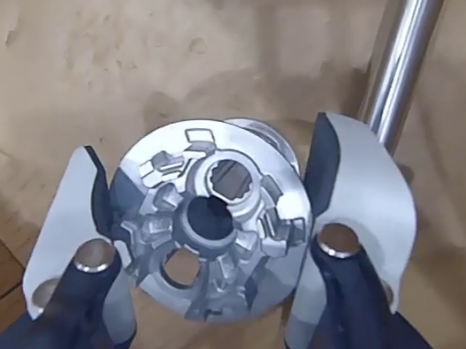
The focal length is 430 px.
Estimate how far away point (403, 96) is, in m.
0.14
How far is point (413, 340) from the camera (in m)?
0.07
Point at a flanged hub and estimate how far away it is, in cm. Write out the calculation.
Position in the image: (213, 225)
Endpoints: (201, 120), (224, 319)
Apparent span = √((224 - 201)² + (319 - 120)²) = 200 px
Real span ≈ 5.1 cm
Distance from the camera = focal length × real span / apparent span = 430 × 5.1 / 200 = 11.0 cm
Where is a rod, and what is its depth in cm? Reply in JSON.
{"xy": [411, 34], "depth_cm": 13.5}
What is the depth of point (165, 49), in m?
0.17
